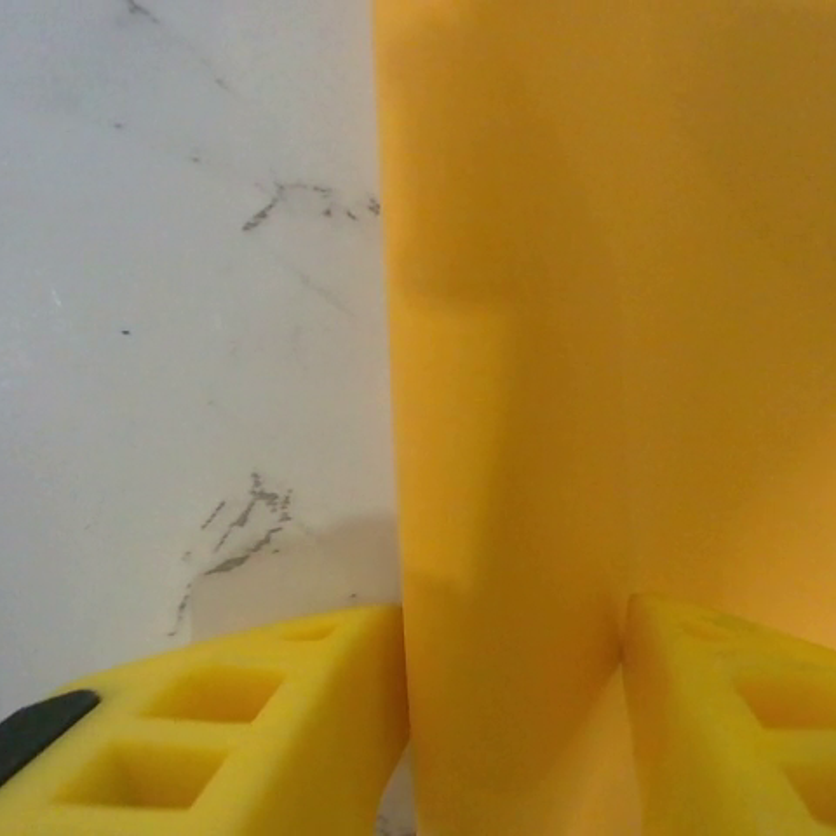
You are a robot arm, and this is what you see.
- Please say whether the paper located at (692, 347) lies to the right of the robot's hand.
Options: Yes | No
- Yes
- Measure how far the paper located at (692, 347) sits above or below the gripper's centerline in the wrist view.
Options: 0.04 meters up | 0.04 meters down
- 0.04 meters up
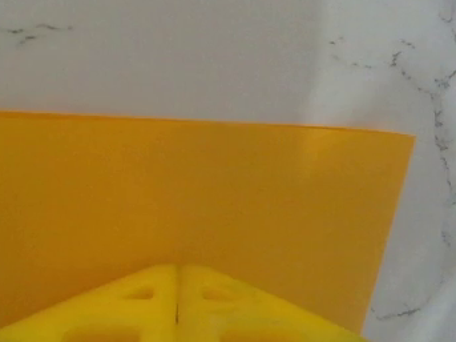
- Measure how far the paper located at (148, 214) sits above or below the gripper's centerline in the wrist view.
- 0.02 meters up
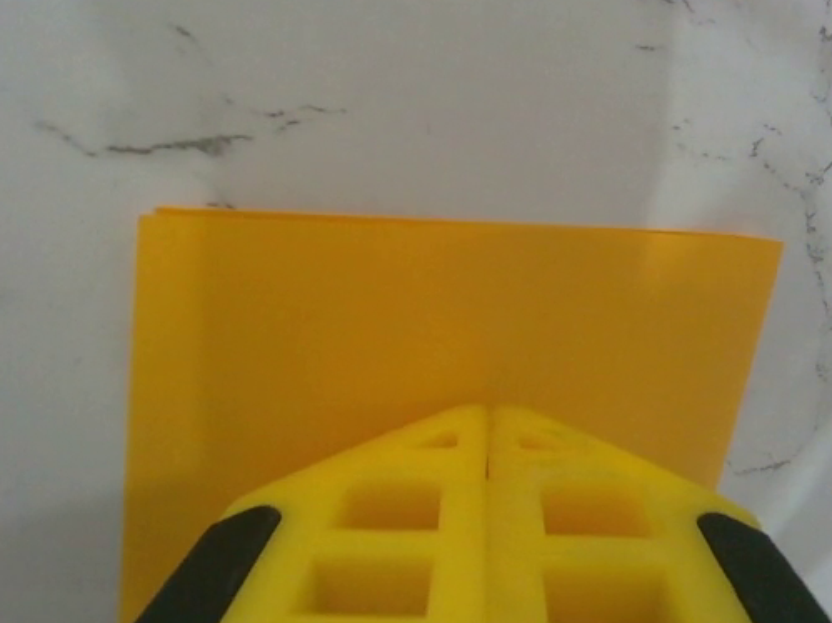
- Measure how far the flat sheet located at (452, 310) sits above or below the gripper's centerline in the wrist view.
Options: 0.02 meters down | 0.02 meters up
- 0.02 meters up
